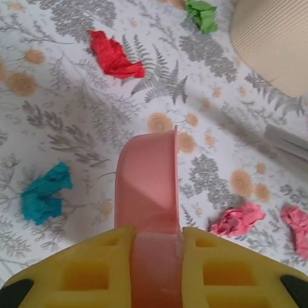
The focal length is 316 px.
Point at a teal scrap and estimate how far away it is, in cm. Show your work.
Position in the image: (47, 193)
Opposite edges: (22, 214), (71, 181)
Size in pixels = √((71 - 22)² + (214 - 181)²) = 59 px
Physical size ≈ 5.3 cm
Depth = focal length × physical size / size in pixels = 316 × 5.3 / 59 = 28.4 cm
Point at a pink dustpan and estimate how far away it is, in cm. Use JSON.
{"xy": [148, 176], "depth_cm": 15.5}
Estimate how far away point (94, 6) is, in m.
0.427
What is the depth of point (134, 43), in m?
0.442
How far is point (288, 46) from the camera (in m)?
0.496
